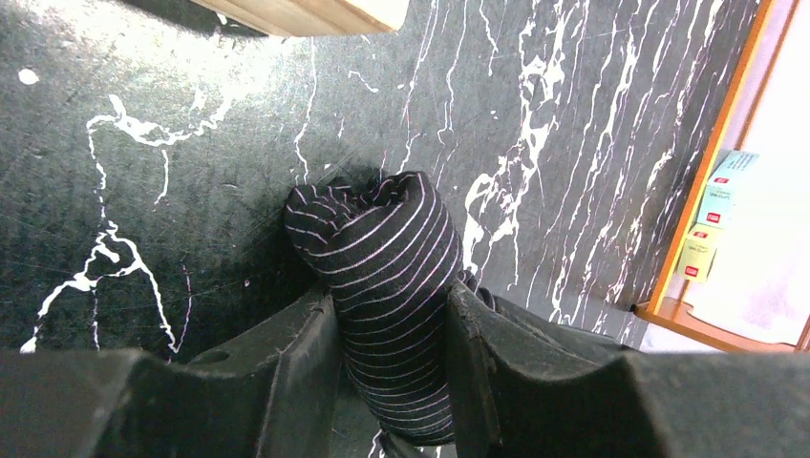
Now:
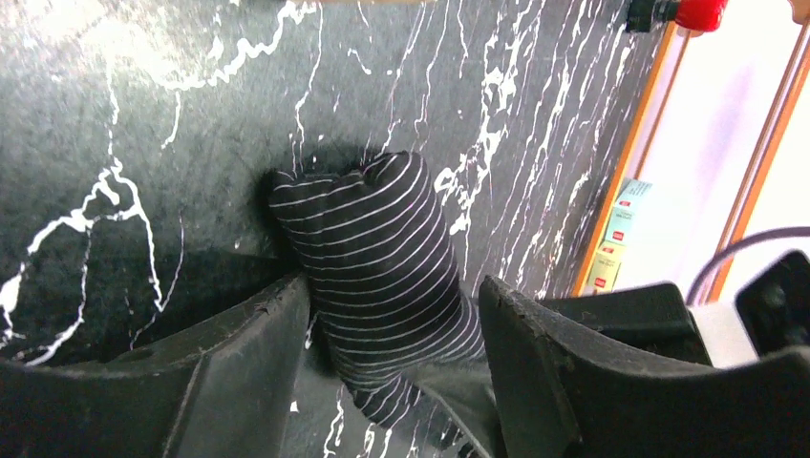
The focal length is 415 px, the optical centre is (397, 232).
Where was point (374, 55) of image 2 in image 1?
[381, 72]
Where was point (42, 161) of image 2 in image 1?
[39, 234]
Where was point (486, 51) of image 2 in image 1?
[521, 41]
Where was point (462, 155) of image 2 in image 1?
[501, 157]
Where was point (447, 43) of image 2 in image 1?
[469, 42]
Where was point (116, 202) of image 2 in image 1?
[116, 260]
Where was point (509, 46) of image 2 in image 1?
[551, 30]
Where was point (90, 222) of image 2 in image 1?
[93, 282]
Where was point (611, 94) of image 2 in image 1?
[698, 58]
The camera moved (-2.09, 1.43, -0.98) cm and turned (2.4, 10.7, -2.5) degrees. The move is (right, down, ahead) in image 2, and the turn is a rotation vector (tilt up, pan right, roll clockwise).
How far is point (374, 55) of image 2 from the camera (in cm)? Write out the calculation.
In image 1: (381, 72)
Lens distortion: small
Without the rotation = (381, 72) rotated by (-2.4, -10.7, 2.5) degrees = (310, 86)
Shift in x = 310 − 374 = -64 px
Pixels from centre = 310 − 397 = -87 px
Depth = (focal length × move right − pixels from centre × move ahead) / shift = (415 × (-2.09) − (-87) × (-0.98)) / (-64) = (-867.35 − 85.26) / (-64) = -952.61 / (-64) = 14.9 cm
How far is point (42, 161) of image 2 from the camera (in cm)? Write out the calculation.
In image 1: (39, 234)
Lens distortion: small
Without the rotation = (39, 234) rotated by (-2.4, -10.7, 2.5) degrees = (-125, 233)
Shift in x = -125 − 42 = -167 px
Pixels from centre = -125 − 397 = -522 px
Depth = (focal length × move right − pixels from centre × move ahead) / shift = (415 × (-2.09) − (-522) × (-0.98)) / (-167) = (-867.35 − 511.56) / (-167) = -1378.91 / (-167) = 8.3 cm
